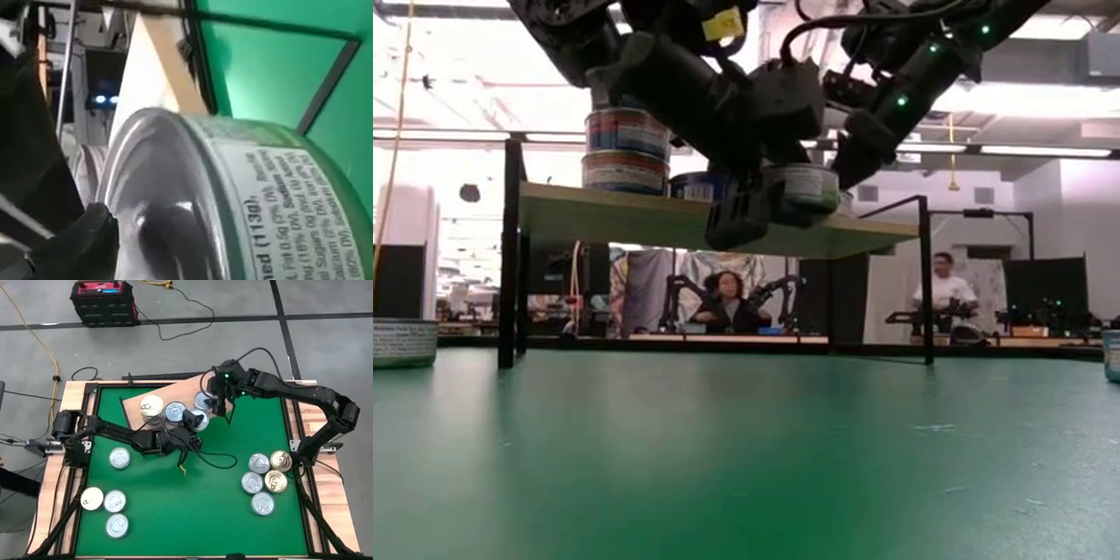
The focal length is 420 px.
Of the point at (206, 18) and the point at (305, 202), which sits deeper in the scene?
point at (206, 18)
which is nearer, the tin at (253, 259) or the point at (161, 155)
tin at (253, 259)
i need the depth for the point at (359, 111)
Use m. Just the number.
0.27
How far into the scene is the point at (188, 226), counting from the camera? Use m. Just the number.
0.08
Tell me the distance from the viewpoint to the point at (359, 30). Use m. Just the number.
0.27
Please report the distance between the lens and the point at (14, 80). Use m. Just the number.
0.14
